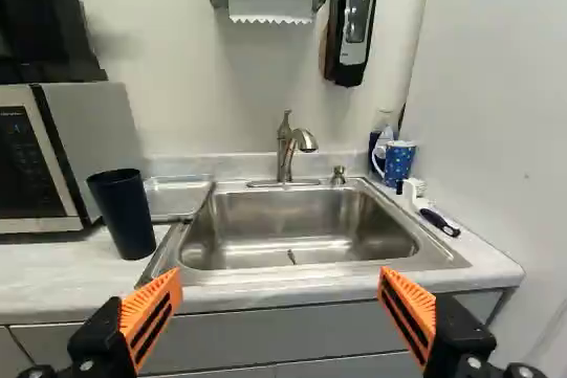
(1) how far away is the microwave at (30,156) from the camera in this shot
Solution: Looks like 47.7 centimetres.
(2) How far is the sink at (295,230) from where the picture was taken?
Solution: It's 90.3 centimetres away.
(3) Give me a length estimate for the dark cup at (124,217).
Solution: Looks like 18.7 centimetres.
